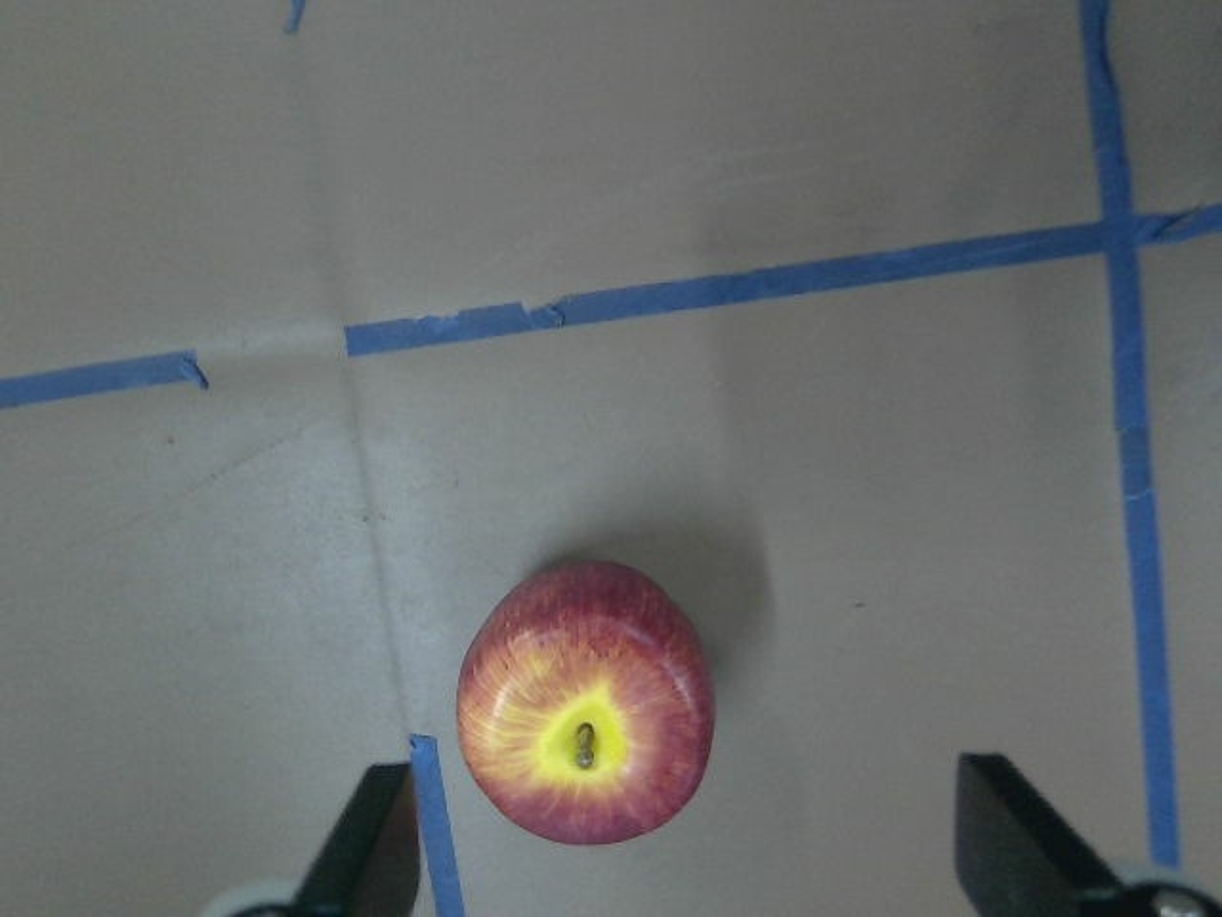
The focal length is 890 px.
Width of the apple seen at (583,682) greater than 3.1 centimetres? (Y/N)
Y
